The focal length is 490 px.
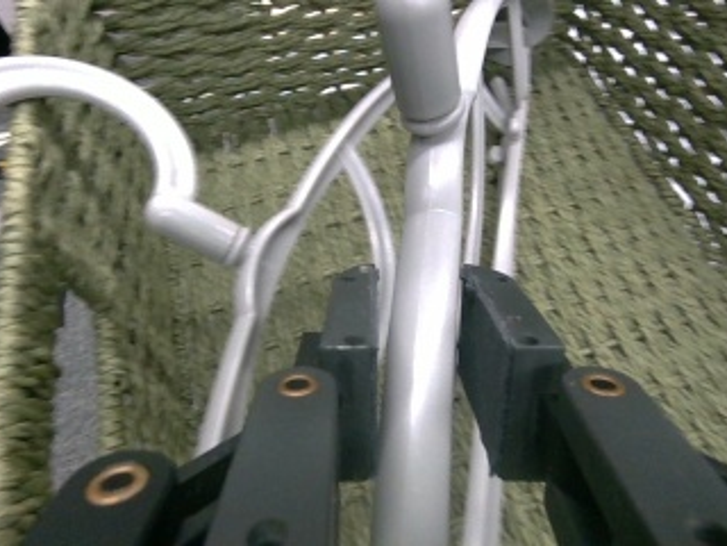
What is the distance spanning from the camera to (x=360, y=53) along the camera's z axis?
25.7cm

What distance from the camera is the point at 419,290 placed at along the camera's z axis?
0.300 ft

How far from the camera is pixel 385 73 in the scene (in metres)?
0.271

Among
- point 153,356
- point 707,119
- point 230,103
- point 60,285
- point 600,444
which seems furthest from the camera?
point 230,103

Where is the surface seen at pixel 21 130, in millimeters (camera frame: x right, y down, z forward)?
(-89, -37, 130)

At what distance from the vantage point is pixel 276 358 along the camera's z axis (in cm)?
21.4

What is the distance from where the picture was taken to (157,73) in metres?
0.228

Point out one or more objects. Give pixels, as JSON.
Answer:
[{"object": "grey hanger bar", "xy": [421, 342]}]

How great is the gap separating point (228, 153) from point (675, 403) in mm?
239

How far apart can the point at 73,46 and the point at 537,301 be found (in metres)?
0.209

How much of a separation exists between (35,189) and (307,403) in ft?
0.331

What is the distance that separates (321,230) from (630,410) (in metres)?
0.189

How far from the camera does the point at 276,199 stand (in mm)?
251

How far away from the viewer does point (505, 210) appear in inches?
8.85

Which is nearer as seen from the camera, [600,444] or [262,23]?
[600,444]

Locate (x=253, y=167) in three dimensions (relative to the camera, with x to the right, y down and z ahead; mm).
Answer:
(-58, -56, 262)

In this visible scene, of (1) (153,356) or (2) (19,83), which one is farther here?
(1) (153,356)

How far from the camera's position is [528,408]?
0.247 ft
